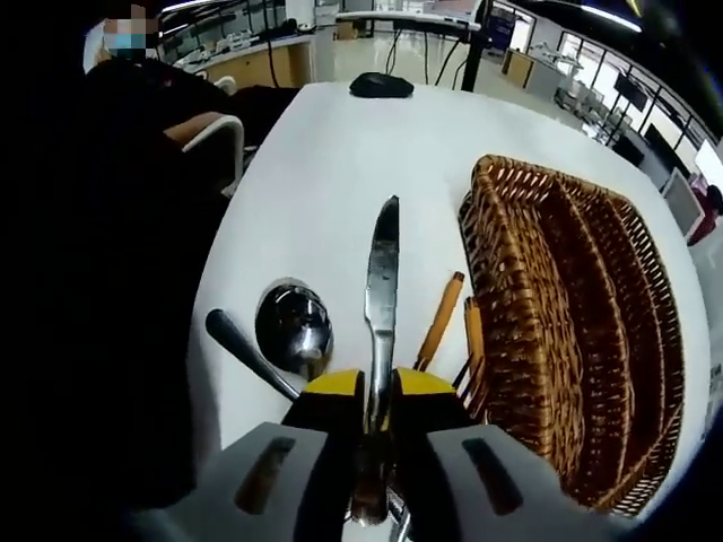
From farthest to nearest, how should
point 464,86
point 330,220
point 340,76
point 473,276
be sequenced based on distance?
point 340,76, point 464,86, point 330,220, point 473,276

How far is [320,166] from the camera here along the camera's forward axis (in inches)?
8.35

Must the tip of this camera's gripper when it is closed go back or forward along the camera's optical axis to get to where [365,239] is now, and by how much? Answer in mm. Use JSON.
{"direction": "forward", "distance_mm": 43}

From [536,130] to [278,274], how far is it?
45.5 cm

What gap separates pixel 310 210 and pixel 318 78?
2042 millimetres

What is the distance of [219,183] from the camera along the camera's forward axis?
581mm

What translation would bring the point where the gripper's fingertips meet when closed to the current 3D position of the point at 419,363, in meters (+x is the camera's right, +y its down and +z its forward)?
(0.015, 0.002, 0.001)

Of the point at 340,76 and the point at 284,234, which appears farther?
the point at 340,76

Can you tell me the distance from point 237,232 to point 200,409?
0.140 meters

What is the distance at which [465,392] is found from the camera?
119mm

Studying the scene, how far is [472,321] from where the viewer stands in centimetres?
13.8

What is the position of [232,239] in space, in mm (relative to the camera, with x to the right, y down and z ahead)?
(-114, -19, 168)

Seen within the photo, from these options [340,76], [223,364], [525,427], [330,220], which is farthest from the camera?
[340,76]

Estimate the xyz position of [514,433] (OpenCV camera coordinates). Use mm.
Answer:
(72, 86, 83)

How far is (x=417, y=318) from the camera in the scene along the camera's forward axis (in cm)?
14.3

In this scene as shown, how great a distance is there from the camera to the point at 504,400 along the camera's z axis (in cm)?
10.0

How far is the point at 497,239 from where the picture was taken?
0.404ft

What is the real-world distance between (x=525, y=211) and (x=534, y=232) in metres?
0.023

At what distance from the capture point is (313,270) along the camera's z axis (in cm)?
15.7

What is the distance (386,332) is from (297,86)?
207.7 centimetres

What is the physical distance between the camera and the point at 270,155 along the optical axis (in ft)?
0.735

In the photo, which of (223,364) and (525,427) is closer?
(525,427)

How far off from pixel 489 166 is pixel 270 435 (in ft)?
0.629

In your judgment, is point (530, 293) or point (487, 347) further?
point (487, 347)

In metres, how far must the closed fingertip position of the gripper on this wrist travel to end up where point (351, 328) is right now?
0.032

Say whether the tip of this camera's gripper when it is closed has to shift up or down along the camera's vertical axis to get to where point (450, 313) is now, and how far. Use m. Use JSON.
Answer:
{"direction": "up", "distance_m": 0.025}

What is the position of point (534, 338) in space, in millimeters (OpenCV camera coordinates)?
(72, 33, 86)
